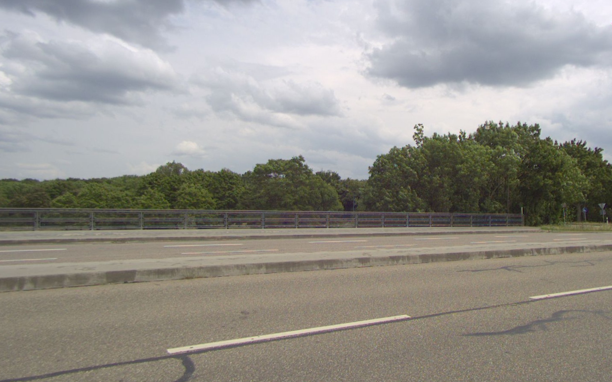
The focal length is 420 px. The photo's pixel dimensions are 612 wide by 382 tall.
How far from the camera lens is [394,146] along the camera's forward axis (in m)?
35.1

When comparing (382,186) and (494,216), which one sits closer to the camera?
(382,186)

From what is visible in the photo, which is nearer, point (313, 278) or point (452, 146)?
point (313, 278)

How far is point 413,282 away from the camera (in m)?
7.59

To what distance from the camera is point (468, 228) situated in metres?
27.6

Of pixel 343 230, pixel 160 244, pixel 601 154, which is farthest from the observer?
pixel 601 154

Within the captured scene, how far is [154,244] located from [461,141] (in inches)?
1237

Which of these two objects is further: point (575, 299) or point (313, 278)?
point (313, 278)

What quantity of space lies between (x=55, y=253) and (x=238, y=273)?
7.11 m

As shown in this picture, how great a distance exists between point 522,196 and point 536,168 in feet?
9.13

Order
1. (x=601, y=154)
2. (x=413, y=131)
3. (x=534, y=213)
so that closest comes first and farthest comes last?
1. (x=534, y=213)
2. (x=413, y=131)
3. (x=601, y=154)

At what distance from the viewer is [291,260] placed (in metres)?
8.61

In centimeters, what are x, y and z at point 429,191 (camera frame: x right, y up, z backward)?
(1186, -1, -3971)

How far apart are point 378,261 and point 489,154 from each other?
30.8 meters

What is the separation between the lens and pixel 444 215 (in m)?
36.1

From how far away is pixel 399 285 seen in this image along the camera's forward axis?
24.2 ft

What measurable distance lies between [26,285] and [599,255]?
44.3 ft

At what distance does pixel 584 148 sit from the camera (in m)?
70.8

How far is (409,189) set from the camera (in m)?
37.0

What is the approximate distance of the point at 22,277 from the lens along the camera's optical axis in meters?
6.72

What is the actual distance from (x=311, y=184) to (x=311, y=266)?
67.9 metres

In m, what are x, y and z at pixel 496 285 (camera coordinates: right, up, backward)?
(3.48, -1.64, -7.40)

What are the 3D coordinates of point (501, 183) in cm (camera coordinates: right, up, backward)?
(1805, 62, -3778)
